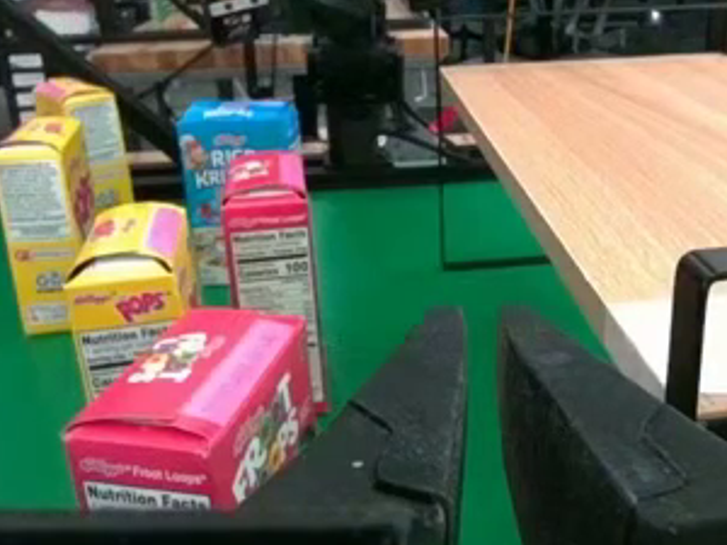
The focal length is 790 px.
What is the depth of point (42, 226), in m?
0.483
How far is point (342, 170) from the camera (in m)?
0.741
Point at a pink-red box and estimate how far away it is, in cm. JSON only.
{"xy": [265, 209], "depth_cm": 39.6}
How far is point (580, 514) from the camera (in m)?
0.069
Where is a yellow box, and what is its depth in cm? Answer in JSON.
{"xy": [39, 161], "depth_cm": 46.9}
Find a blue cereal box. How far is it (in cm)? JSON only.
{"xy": [221, 129], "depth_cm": 52.4}
